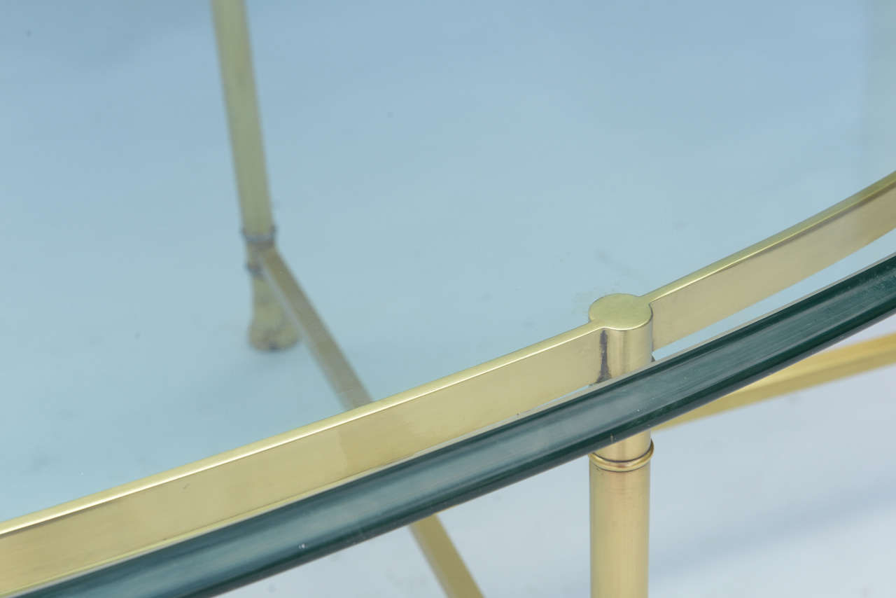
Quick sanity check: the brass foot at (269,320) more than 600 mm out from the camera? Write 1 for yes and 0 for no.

1

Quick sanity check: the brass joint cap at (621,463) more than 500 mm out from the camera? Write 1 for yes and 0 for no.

1

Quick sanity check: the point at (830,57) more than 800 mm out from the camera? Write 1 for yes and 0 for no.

1

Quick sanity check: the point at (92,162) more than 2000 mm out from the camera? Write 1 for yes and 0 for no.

0

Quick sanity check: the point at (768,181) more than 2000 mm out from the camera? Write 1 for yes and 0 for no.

0

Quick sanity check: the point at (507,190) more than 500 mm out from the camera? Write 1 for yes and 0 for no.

1

